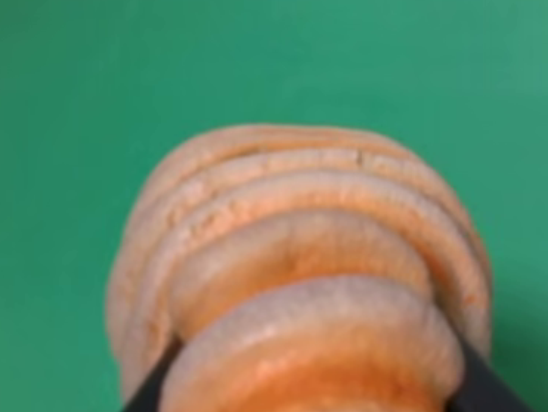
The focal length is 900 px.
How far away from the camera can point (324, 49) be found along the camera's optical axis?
1.192 ft

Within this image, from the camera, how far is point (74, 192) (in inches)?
12.75

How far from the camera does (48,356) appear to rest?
0.885 ft

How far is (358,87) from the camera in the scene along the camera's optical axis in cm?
34.3

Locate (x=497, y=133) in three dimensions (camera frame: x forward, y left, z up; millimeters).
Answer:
(314, -78, 25)

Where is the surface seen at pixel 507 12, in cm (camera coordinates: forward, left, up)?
(36.1, -9.4, 7.8)

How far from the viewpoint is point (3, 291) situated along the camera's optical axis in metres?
0.29

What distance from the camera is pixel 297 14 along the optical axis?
0.39 meters

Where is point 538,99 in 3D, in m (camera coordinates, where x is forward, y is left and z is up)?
(0.322, -0.095, 0.038)

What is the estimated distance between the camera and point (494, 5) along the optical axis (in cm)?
36.6

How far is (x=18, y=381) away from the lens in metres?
0.26

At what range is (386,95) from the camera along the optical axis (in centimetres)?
33.7

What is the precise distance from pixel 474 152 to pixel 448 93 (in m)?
0.03
